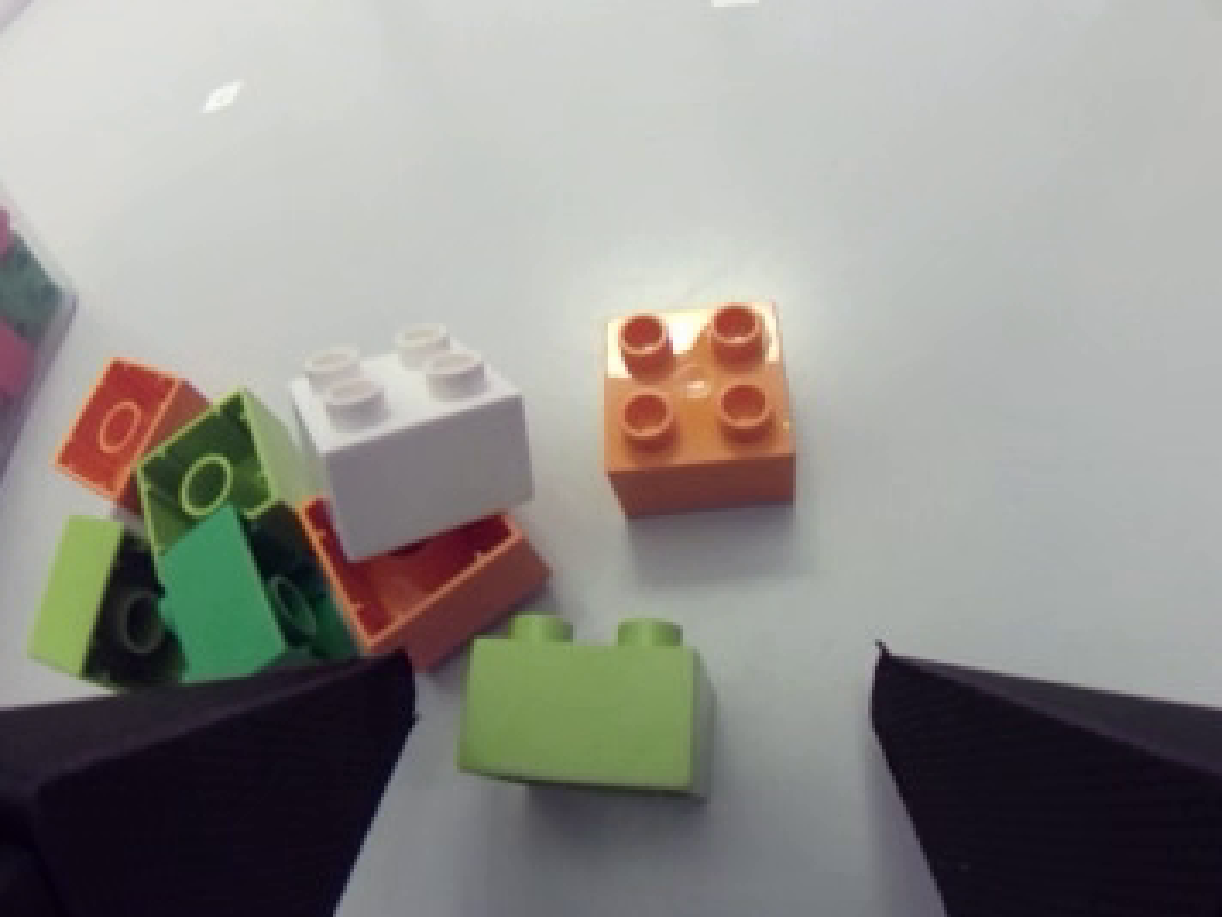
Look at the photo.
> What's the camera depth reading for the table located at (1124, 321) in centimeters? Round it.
15 centimeters.
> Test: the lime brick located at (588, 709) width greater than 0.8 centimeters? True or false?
True.
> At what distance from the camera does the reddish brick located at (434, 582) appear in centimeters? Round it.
13 centimeters.
